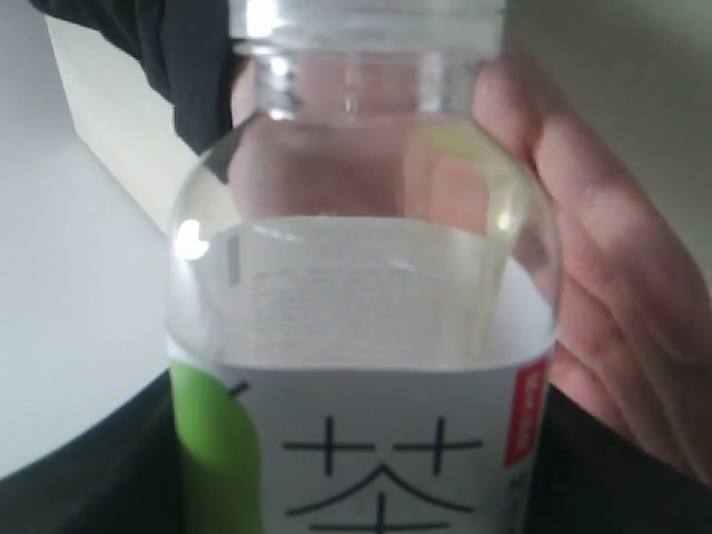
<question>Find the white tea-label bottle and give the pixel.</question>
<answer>367,335</answer>
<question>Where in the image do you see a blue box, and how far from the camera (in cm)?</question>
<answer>This image doesn't seem to have a blue box in it.</answer>
